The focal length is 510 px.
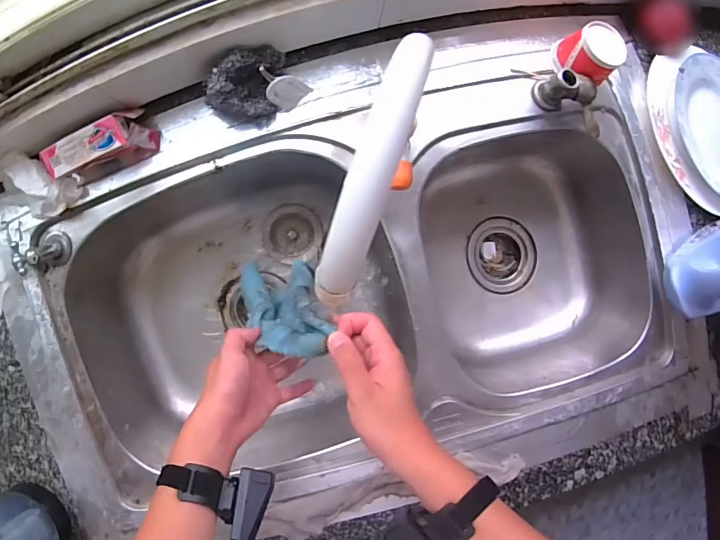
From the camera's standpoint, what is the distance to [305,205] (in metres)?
0.74

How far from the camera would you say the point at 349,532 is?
557 mm

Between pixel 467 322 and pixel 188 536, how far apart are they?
48.5 cm

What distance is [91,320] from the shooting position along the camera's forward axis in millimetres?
578

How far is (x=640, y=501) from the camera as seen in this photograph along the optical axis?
134.7 centimetres

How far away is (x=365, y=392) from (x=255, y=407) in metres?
0.14

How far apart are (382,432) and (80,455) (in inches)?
15.84

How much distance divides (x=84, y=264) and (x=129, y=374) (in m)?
0.17

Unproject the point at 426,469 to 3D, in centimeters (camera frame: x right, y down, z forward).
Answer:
(5.8, 15.7, 38.8)

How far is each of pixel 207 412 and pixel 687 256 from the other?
555mm

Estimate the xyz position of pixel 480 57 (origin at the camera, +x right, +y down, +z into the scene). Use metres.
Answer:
(0.149, -0.252, 0.554)

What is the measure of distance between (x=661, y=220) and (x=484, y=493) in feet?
1.39

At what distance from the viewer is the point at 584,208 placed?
2.263 feet

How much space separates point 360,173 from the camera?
0.25 meters

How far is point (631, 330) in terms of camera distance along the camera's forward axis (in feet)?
2.03

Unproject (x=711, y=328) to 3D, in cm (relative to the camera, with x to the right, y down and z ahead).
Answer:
(49.3, 4.8, 58.2)

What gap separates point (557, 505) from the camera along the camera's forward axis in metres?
1.30

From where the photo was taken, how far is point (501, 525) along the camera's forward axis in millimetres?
364
